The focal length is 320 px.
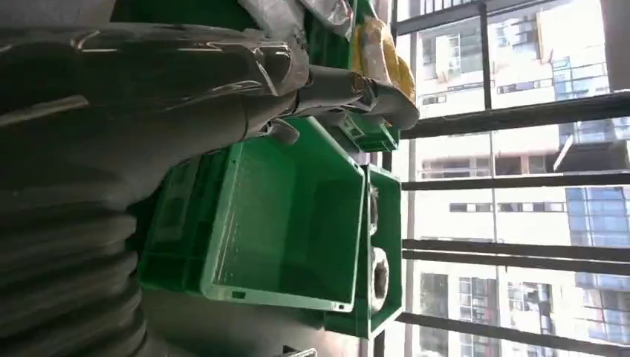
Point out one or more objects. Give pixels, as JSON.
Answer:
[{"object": "empty crate", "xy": [283, 216]}]

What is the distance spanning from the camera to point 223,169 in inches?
14.07
